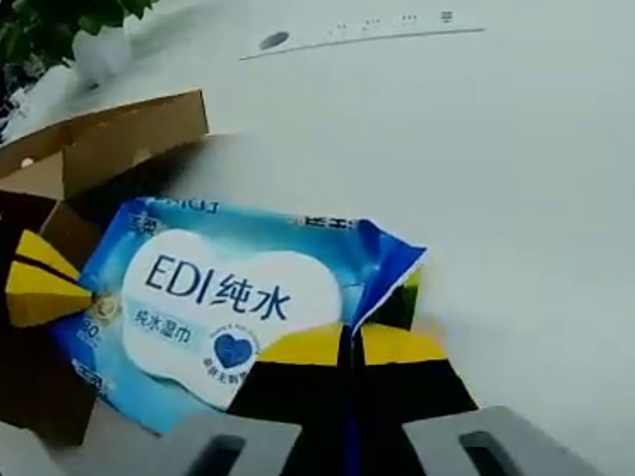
Taking depth into account, what's the distance between the point at column 72, row 346 and the point at column 550, row 64?

37.2 cm

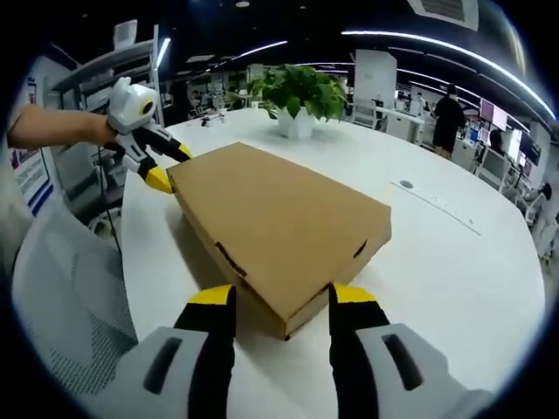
Taking depth into account, what's the distance between the point at column 180, row 145 and the point at column 239, row 250?

25.7 cm

